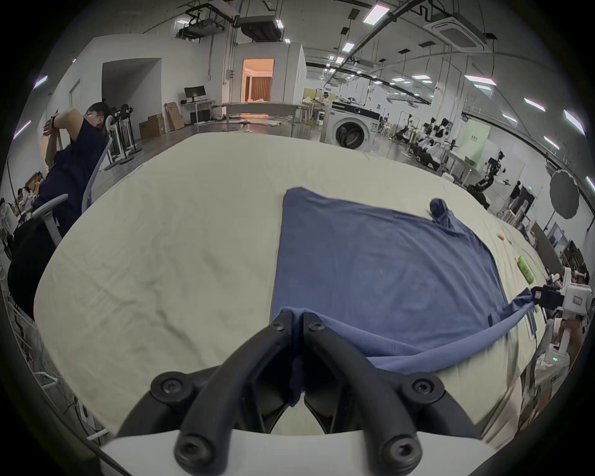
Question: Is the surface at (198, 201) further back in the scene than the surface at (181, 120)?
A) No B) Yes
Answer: A

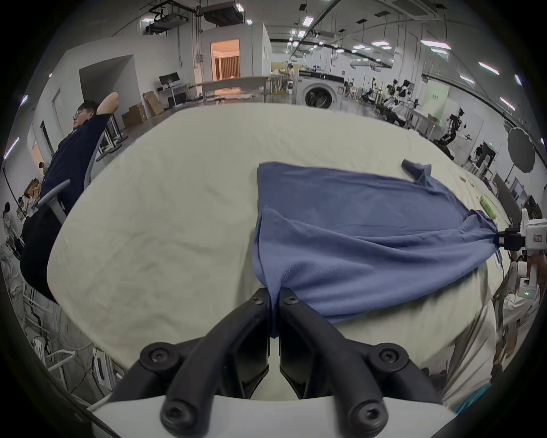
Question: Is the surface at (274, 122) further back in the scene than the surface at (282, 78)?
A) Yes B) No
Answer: B

